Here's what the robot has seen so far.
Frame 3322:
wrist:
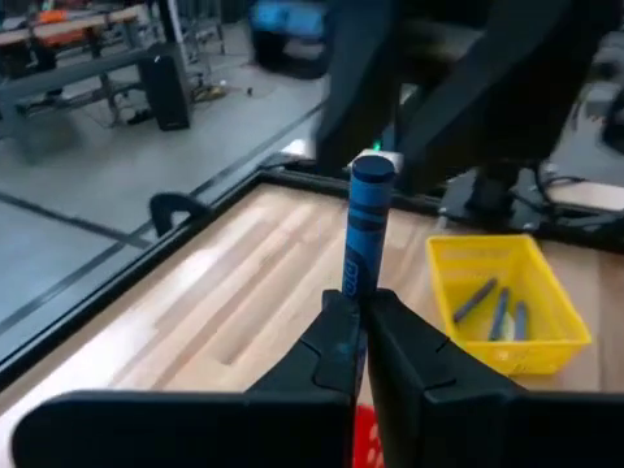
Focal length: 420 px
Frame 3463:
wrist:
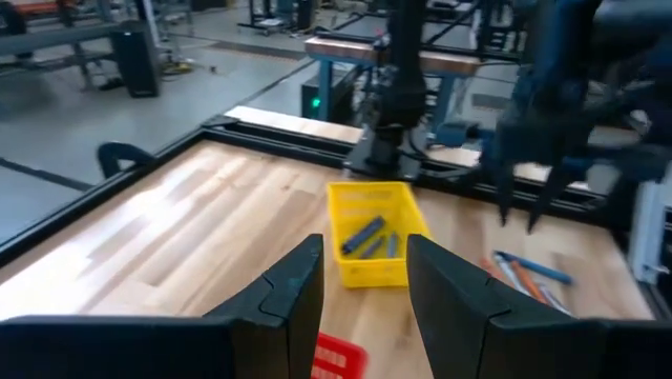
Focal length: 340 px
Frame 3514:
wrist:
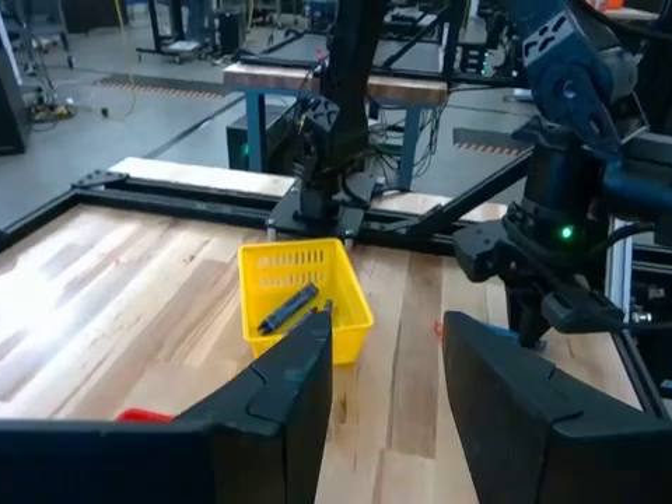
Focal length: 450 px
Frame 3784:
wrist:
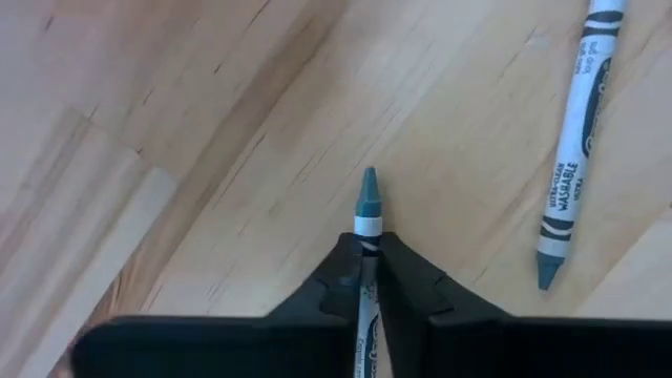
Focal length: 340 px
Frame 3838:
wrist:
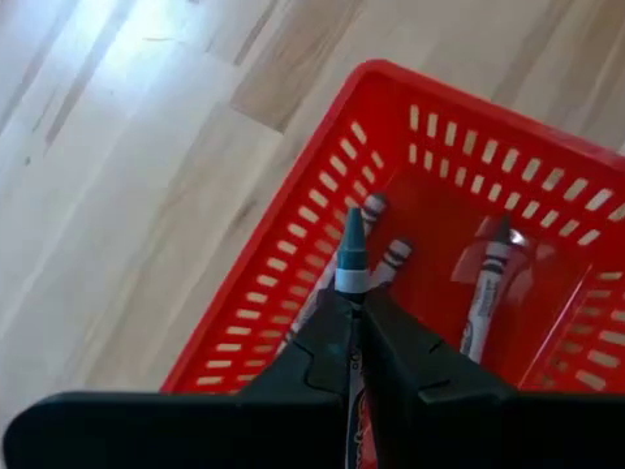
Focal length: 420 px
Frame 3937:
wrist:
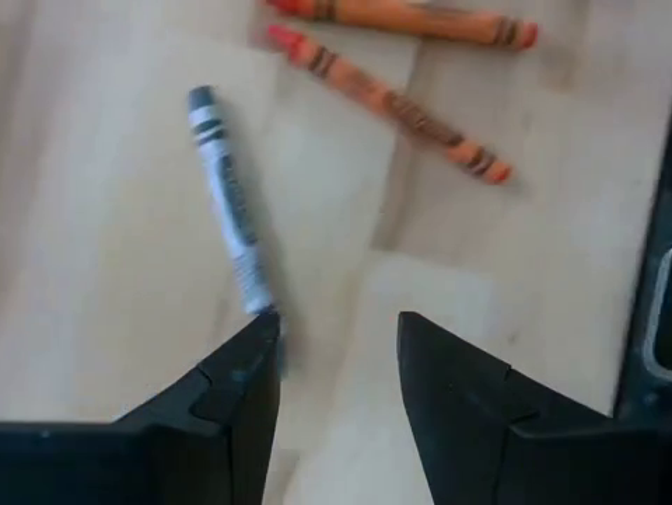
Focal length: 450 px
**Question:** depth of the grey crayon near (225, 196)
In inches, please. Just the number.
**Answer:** 5.5

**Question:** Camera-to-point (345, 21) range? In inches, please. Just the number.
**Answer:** 6.0

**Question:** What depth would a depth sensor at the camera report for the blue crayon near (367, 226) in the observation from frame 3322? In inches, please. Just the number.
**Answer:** 3.6

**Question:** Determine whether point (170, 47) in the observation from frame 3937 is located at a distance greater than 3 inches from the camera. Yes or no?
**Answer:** yes

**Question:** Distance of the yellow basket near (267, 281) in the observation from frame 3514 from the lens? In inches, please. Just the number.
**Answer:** 20.5

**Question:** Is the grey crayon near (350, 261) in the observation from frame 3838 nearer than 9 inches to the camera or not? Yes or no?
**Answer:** yes

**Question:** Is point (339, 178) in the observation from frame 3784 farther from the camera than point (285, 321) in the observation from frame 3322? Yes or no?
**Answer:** no

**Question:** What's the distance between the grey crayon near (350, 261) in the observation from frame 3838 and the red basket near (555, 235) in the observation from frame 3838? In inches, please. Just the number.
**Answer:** 4.0

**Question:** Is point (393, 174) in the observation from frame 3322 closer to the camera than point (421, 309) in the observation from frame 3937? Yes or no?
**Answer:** yes

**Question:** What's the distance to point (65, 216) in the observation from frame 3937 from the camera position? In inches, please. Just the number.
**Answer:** 5.5

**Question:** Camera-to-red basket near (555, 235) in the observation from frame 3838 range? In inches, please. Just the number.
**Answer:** 6.1

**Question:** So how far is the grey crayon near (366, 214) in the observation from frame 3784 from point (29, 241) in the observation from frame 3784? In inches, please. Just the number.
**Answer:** 4.0

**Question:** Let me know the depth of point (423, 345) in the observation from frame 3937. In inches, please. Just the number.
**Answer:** 3.4

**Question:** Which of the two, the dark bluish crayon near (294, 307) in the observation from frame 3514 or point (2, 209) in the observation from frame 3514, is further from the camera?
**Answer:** point (2, 209) in the observation from frame 3514

